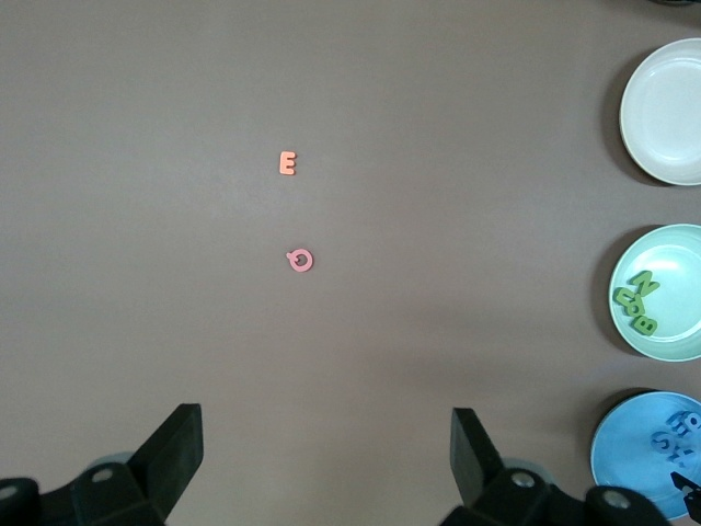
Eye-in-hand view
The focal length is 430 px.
Q: Looking at this photo, what's the depth of point (x=42, y=54)?
[A] 25.0 centimeters
[B] 59.9 centimeters
[C] 92.8 centimeters
[D] 38.7 centimeters
A: [B] 59.9 centimeters
Q: Distance between point (x=42, y=54) and point (x=389, y=20) please
[A] 32.9 centimeters
[B] 49.6 centimeters
A: [B] 49.6 centimeters
Q: Please report the distance between the lens and point (x=310, y=483).
[A] 64.8 centimeters
[B] 40.2 centimeters
A: [A] 64.8 centimeters
Q: Tell me how far into the scene point (x=336, y=433) sits, measured from the camera.
[A] 64.2 centimeters
[B] 8.7 centimeters
[C] 33.0 centimeters
[D] 17.0 centimeters
A: [A] 64.2 centimeters
Q: Depth estimate for point (x=640, y=409), please.
[A] 105.8 centimeters
[B] 62.9 centimeters
[C] 177.9 centimeters
[D] 299.2 centimeters
A: [B] 62.9 centimeters
Q: Kindly provide the distance between point (x=310, y=483) and point (x=94, y=454).
[A] 53.0 centimeters
[B] 33.3 centimeters
A: [B] 33.3 centimeters
